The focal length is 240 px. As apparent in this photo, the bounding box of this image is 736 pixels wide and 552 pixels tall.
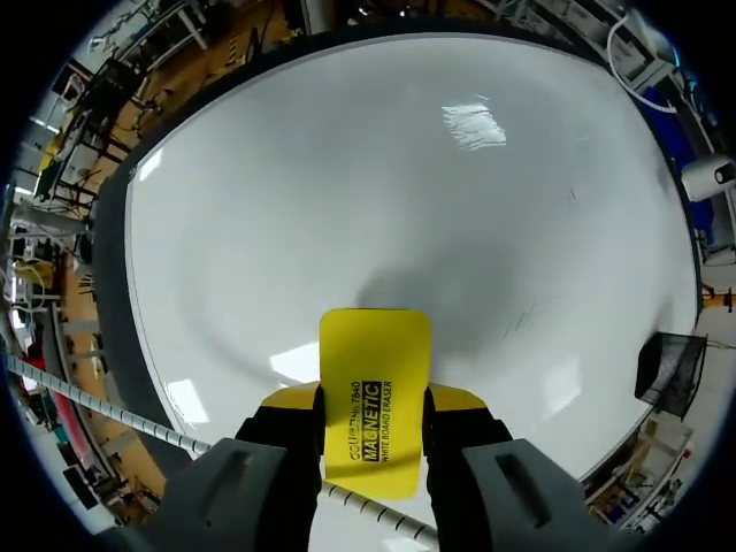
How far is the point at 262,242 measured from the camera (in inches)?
6.27

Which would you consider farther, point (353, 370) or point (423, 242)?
point (423, 242)

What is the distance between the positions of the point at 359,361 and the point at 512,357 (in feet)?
0.401

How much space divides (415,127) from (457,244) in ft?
0.320

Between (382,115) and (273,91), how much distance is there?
0.117 metres

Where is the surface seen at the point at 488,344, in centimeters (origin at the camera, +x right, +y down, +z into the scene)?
(7.9, 4.4, 15.0)

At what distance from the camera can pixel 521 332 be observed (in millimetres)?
150

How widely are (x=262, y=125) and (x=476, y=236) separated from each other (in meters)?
0.198

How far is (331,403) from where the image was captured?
0.089 meters

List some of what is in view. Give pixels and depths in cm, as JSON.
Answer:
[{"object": "yellow eraser", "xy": [376, 358], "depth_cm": 9.3}]

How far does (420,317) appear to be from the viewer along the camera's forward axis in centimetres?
9.7

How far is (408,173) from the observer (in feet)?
0.516

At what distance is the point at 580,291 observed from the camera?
0.148 meters

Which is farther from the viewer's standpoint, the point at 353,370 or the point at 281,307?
the point at 281,307

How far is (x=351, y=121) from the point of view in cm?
16.1

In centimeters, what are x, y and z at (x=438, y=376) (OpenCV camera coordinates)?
(4.4, 6.4, 15.1)

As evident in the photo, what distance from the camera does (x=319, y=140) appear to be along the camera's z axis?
0.161 m

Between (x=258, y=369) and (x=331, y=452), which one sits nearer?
(x=331, y=452)
